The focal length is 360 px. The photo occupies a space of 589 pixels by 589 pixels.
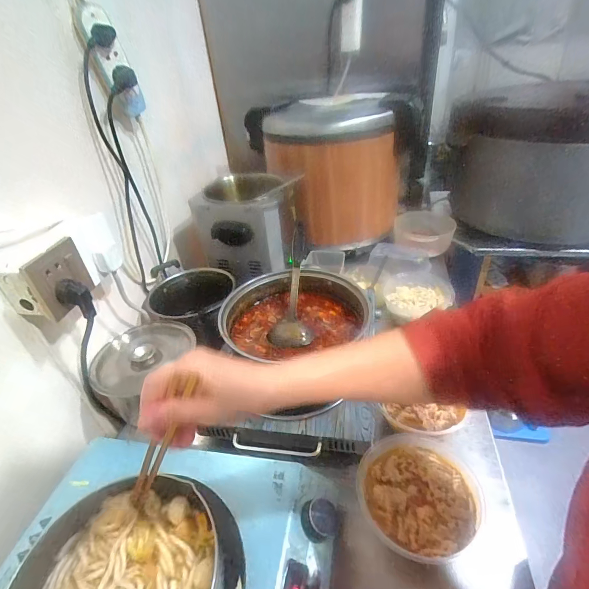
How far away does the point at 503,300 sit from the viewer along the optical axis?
326 mm

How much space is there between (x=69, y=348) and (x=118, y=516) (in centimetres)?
30.9

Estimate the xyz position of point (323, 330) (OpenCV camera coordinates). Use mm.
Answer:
(46, 59, 576)

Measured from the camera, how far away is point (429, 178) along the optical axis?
1223 mm

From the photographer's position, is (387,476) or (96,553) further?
(387,476)

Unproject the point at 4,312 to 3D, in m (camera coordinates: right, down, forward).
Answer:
(-0.378, 0.024, 0.466)

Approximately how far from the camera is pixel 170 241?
874mm

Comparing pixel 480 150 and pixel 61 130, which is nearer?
pixel 61 130

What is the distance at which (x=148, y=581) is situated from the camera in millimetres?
341

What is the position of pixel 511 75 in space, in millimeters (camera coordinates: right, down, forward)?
(988, -994, 1624)

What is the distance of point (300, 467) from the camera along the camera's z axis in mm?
458

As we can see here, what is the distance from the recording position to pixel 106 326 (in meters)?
0.660

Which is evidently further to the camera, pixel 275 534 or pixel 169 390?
pixel 275 534

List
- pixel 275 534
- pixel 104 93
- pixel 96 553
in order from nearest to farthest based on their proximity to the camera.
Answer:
pixel 96 553 → pixel 275 534 → pixel 104 93

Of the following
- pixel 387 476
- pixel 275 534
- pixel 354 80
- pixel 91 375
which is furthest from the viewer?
pixel 354 80

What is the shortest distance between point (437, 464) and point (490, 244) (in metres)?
0.640

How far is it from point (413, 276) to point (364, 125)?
352mm

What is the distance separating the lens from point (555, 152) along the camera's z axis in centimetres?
81.2

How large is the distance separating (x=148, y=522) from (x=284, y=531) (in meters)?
0.148

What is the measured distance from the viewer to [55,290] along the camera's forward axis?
0.466 metres

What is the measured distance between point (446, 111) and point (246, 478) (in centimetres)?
191.8

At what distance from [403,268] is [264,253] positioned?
33.1 centimetres

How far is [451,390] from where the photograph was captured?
33.7 centimetres
